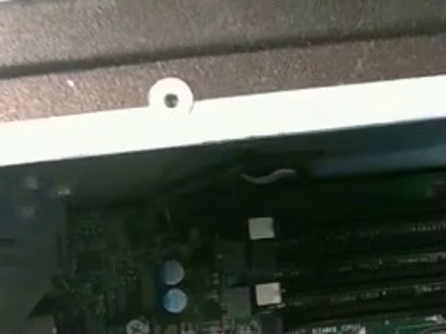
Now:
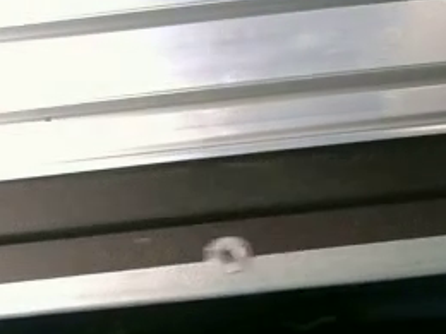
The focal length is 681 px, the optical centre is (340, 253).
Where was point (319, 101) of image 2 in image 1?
out of view
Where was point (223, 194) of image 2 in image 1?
[161, 29]
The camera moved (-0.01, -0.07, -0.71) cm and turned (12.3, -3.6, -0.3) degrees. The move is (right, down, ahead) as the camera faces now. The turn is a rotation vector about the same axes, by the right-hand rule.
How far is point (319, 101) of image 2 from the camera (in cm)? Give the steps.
In image 1: out of view, so can't triangulate
Depth by eye ~ 27.5 cm
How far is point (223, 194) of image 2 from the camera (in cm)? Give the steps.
In image 1: (161, 29)
Lens distortion: small
Corrected for the turn = (161, 29) rotated by (-12.3, 3.6, 0.3) degrees = (214, 184)
Parallax in y = 184 - 194 = -10 px
Pixels from centre = 184 - 253 = -69 px
Depth = (focal length * move down - pixels from centre * move ahead) / parallax = (681 * (-0.07) - (-69) * (-0.71)) / (-10) = (-47.67 - 48.99) / (-10) = -96.66 / (-10) = 9.7 cm
